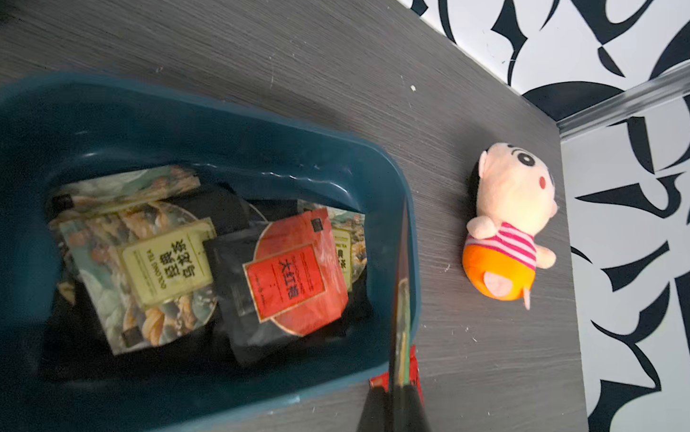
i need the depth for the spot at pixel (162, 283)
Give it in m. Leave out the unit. 0.201
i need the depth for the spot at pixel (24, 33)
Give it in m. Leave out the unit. 0.224
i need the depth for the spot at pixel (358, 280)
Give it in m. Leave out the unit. 0.278
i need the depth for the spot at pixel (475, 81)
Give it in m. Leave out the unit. 0.495
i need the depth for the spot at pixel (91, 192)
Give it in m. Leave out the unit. 0.207
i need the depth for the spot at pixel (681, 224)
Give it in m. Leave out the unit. 0.464
